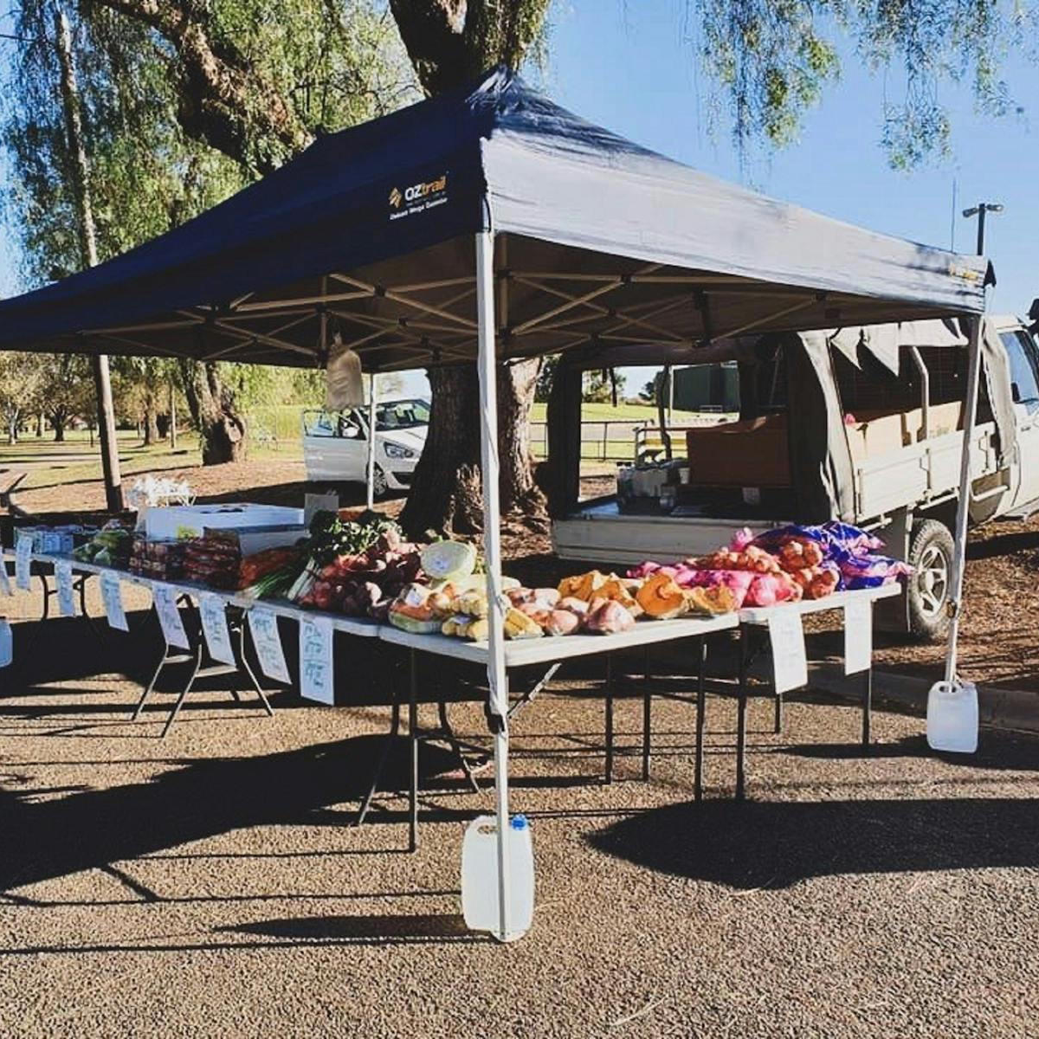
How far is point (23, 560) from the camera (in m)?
6.887
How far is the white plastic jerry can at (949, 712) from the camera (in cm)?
493.4
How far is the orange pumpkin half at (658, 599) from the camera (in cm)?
396.3
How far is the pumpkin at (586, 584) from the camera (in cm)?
416.4
